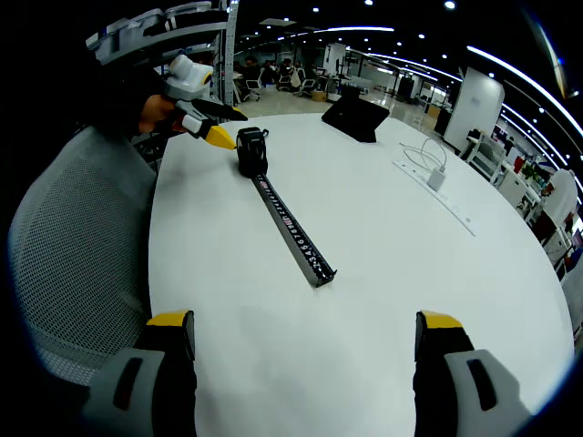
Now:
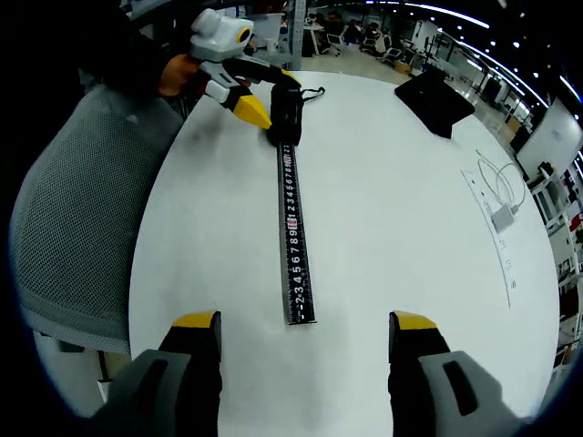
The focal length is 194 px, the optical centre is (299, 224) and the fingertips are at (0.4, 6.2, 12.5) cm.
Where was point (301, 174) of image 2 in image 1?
[277, 192]
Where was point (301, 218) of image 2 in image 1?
[293, 217]
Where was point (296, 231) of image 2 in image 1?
[292, 225]
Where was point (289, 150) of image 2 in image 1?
[262, 178]
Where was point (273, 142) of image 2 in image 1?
[246, 175]
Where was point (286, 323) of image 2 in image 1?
[312, 289]
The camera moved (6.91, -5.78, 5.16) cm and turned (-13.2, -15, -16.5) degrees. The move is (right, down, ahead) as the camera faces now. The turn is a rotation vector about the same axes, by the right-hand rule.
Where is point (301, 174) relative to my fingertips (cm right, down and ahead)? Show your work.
In image 1: (277, 192)
Lens distortion: small
With the camera's turn undone = (277, 192) rotated by (13.2, 15, 16.5) degrees = (346, 145)
Shift in x = 346 - 301 = 45 px
Pixels from centre = 346 - 299 = 47 px
Depth = (focal length * move right - pixels from centre * move ahead) / shift = (194 * 6.91 - 47 * 5.16) / 45 = (1340.54 - 242.52) / 45 = 1098.02 / 45 = 24.4 cm
Right of the camera = (x - centre x) * depth / focal length = (301 - 299) * 24.4 / 194 = 0.3 cm
Down from the camera = (y - centre y) * depth / focal length = (174 - 224) * 24.4 / 194 = -6.3 cm
From the fingertips = (right, down, depth) - fingertips = (0.3, -6.3, 24.4) - (0.4, 6.2, 12.5) = (-0.1, -12.5, 11.9) cm
Between the fingers? no
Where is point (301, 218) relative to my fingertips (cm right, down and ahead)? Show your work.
In image 1: (293, 217)
Lens distortion: small
With the camera's turn undone = (293, 217) rotated by (13.2, 15, 16.5) degrees = (354, 177)
Shift in x = 354 - 301 = 53 px
Pixels from centre = 354 - 299 = 55 px
Depth = (focal length * move right - pixels from centre * move ahead) / shift = (194 * 6.91 - 55 * 5.16) / 53 = (1340.54 - 283.8) / 53 = 1056.74 / 53 = 19.9 cm
Right of the camera = (x - centre x) * depth / focal length = (301 - 299) * 19.9 / 194 = 0.2 cm
Down from the camera = (y - centre y) * depth / focal length = (218 - 224) * 19.9 / 194 = -0.6 cm
From the fingertips = (right, down, depth) - fingertips = (0.2, -0.6, 19.9) - (0.4, 6.2, 12.5) = (-0.2, -6.8, 7.4) cm
Between the fingers? no
